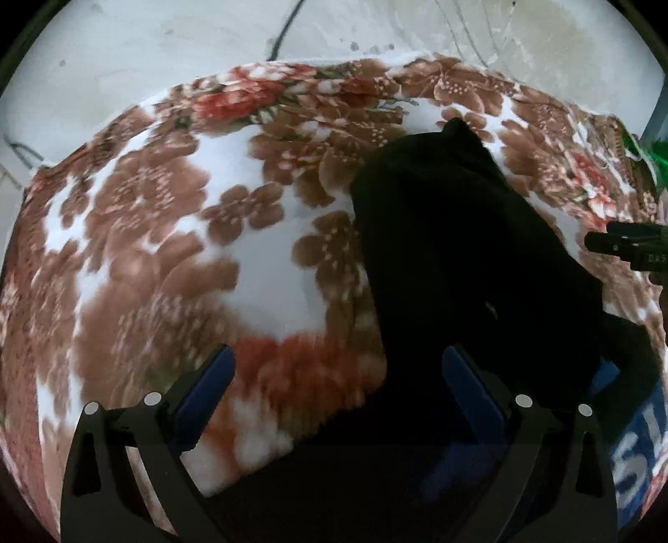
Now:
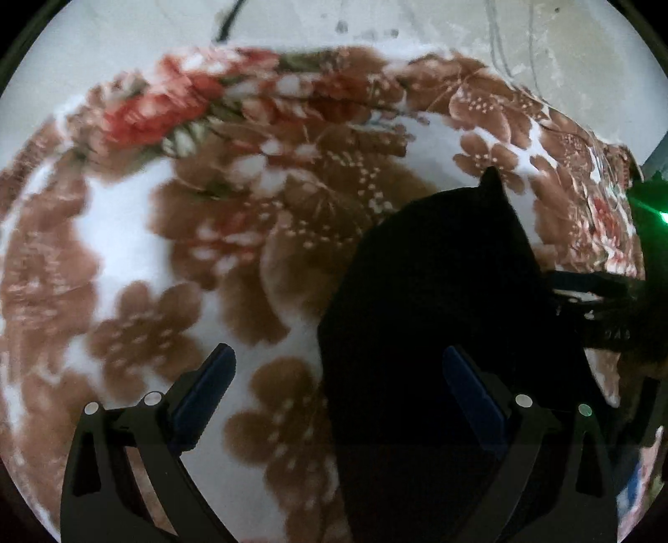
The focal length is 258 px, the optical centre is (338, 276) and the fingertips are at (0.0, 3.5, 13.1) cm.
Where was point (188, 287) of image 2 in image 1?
[273, 184]
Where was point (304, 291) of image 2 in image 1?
[344, 182]
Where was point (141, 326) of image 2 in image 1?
[240, 205]
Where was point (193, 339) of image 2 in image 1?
[276, 206]
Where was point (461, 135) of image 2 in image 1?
[441, 109]
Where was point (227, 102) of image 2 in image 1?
[288, 95]
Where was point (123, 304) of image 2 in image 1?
[227, 196]
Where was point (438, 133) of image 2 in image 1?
[424, 109]
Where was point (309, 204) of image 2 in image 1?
[344, 142]
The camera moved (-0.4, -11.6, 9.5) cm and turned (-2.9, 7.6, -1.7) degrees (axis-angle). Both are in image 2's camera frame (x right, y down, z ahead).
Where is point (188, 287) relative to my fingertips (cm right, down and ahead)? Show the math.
In image 1: (273, 184)
Lens distortion: too large to triangulate
Depth by eye ≈ 13.2 cm
Right of the camera ≈ -8.8 cm
Down from the camera ≈ 0.6 cm
From the fingertips = (right, down, depth) - fingertips = (-8.8, 0.6, 13.2) - (0.0, 3.5, 13.1) = (-8.8, -2.9, 0.1) cm
Between the fingers? no
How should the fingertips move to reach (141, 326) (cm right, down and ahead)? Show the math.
In image 1: (240, 205)
Lens distortion: too large to triangulate
Depth by eye ≈ 11.8 cm
Right of the camera ≈ -11.7 cm
Down from the camera ≈ 3.0 cm
From the fingertips = (right, down, depth) - fingertips = (-11.7, 3.0, 11.8) - (0.0, 3.5, 13.1) = (-11.7, -0.5, -1.3) cm
Between the fingers? no
